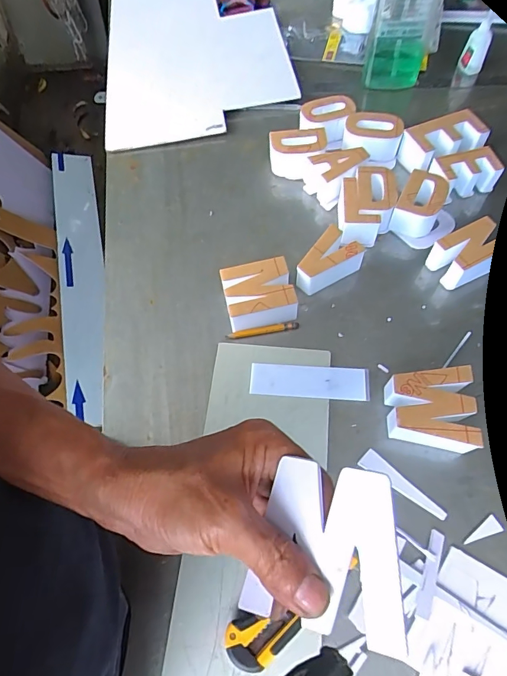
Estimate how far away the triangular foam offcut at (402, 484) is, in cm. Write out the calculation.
Edge pixels: (361, 456), (446, 513)
Actual size ≈ 10.6 cm
Apparent size = √((446 − 361)² + (513 − 456)²) = 102 px
Focal length ≈ 420 px
Distance from the camera = focal length × actual size / apparent size = 420 × 10.6 / 102 = 43.6 cm
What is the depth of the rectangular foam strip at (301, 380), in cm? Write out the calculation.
Edge pixels: (250, 379), (368, 385)
Actual size ≈ 13.9 cm
Apparent size = √((368 − 250)² + (385 − 379)²) = 118 px
Distance from the camera = focal length × actual size / apparent size = 420 × 13.9 / 118 = 49.5 cm
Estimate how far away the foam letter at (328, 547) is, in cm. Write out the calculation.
Edge pixels: (353, 468), (373, 652)
Actual size ≈ 9.4 cm
Apparent size = √((373 − 353)² + (652 − 468)²) = 185 px
Distance from the camera = focal length × actual size / apparent size = 420 × 9.4 / 185 = 21.3 cm
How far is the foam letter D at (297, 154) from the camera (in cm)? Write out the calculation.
Edge pixels: (269, 148), (326, 148)
Actual size ≈ 8.8 cm
Apparent size = 326 − 269 = 57 px
Distance from the camera = focal length × actual size / apparent size = 420 × 8.8 / 57 = 64.8 cm
